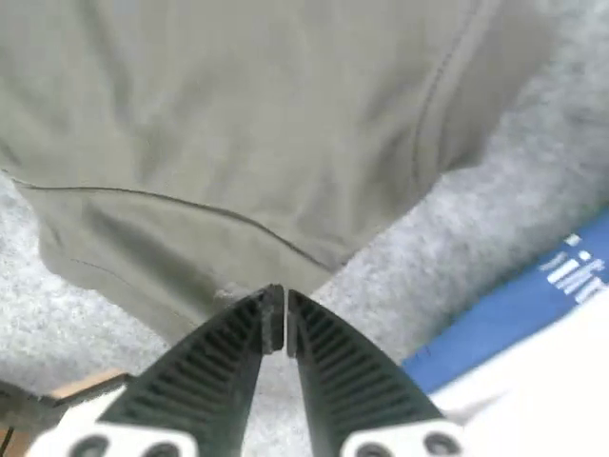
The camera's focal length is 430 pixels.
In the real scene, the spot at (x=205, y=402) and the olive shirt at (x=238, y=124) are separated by 117 millimetres, point to point.
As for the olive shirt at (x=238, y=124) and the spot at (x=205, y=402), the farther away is the olive shirt at (x=238, y=124).
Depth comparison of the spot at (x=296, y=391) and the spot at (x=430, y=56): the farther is the spot at (x=296, y=391).
